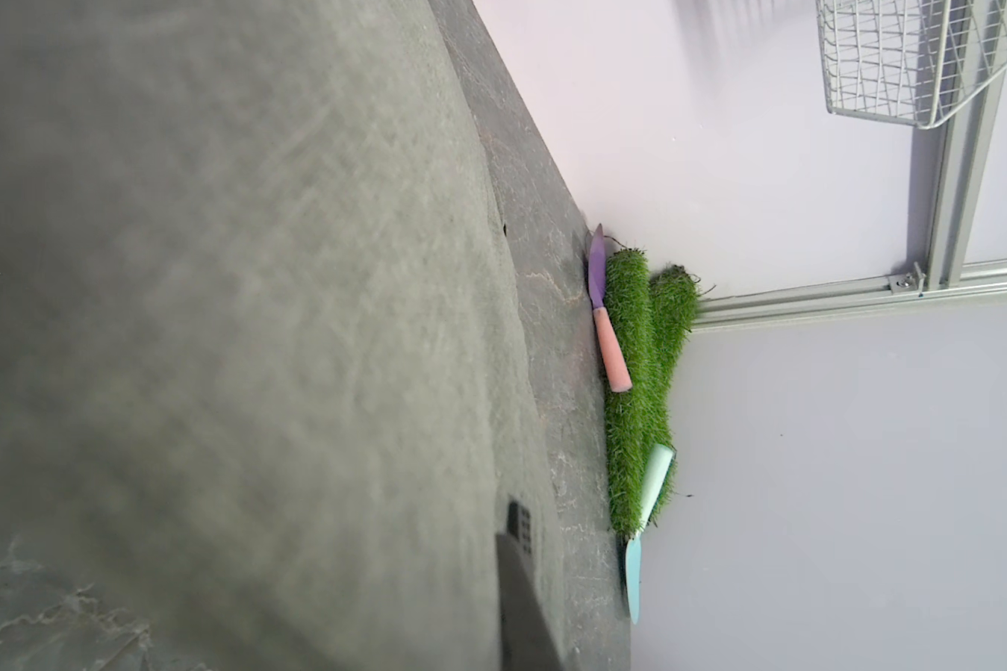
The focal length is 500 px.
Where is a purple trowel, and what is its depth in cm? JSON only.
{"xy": [619, 381], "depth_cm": 61.9}
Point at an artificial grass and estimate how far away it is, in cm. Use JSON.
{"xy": [645, 332], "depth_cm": 67.9}
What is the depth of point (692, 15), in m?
0.484
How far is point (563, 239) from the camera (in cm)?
61.3
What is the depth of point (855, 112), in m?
0.376
